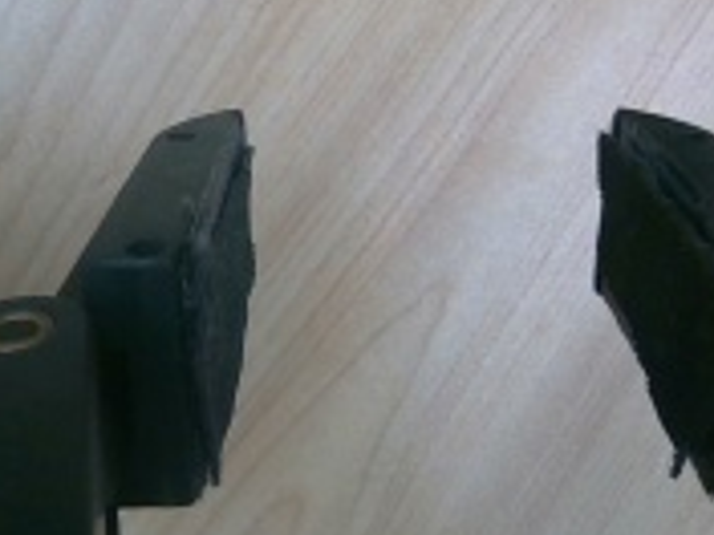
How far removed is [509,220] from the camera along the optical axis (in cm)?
17.0

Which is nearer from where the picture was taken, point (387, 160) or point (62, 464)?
point (62, 464)

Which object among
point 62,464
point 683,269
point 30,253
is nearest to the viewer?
point 62,464

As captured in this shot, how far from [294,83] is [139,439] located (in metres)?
0.097

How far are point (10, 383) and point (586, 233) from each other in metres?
0.126

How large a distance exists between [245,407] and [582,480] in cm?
6.6

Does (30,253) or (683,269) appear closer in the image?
(683,269)

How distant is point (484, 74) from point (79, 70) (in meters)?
0.077

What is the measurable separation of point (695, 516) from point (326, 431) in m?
0.075

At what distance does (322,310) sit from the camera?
165 millimetres

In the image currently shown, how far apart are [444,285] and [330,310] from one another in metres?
0.022

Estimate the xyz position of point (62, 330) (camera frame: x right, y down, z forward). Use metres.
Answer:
(-0.025, 0.005, 0.076)

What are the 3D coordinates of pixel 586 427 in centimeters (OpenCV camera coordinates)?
(4.4, 3.1, 17.2)

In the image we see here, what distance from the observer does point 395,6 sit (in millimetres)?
167

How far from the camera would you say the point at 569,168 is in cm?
17.1

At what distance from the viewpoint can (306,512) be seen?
0.165 m

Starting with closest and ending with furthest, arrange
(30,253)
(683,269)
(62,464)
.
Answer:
(62,464), (683,269), (30,253)

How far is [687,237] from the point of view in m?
0.085

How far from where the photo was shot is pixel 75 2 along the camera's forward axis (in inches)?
6.28

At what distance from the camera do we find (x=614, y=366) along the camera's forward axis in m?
0.173

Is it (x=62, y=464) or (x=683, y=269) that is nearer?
(x=62, y=464)

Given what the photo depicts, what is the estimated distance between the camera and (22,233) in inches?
6.23

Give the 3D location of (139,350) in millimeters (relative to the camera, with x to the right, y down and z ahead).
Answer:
(-19, 7, 80)
